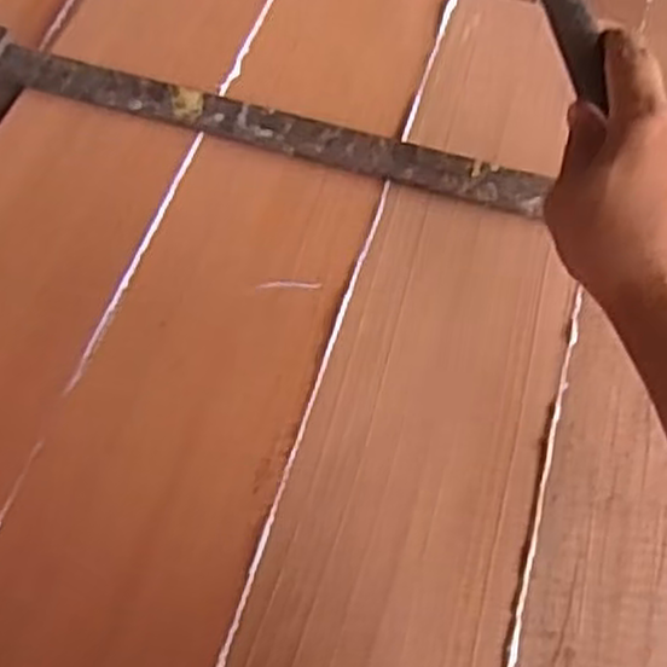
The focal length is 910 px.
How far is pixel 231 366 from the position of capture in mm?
534

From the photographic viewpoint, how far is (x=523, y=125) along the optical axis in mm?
682

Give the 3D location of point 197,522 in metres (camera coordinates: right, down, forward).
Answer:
(-0.073, 0.101, 0.470)

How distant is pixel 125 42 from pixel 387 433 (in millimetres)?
373

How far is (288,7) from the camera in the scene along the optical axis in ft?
2.423

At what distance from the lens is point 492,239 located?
609 millimetres

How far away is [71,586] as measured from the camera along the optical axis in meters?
0.438

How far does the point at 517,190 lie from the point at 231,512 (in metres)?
0.294

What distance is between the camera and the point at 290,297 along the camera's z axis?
56.8cm

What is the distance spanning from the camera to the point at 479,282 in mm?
591

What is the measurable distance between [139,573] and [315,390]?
0.148 metres

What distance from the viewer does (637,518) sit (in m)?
0.504

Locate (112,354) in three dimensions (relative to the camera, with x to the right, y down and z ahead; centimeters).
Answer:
(-13.1, 1.3, 52.8)

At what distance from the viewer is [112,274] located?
0.563 meters

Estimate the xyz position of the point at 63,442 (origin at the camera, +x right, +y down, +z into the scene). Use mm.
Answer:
(-151, 61, 491)
